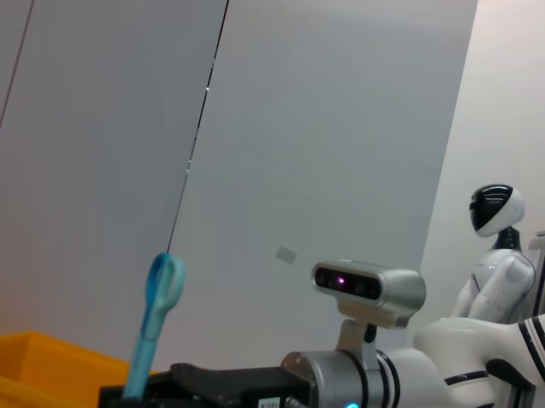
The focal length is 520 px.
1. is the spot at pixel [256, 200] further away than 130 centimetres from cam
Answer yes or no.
no
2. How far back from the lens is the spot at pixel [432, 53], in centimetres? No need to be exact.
The camera is 80 centimetres from the spot at pixel [432, 53].
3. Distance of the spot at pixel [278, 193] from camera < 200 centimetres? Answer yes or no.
yes
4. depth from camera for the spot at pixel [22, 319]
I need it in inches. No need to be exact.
22 inches.
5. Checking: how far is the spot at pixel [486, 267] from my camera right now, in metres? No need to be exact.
1.91 metres.
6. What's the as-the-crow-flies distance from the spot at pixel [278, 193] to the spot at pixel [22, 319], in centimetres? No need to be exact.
approx 41 centimetres
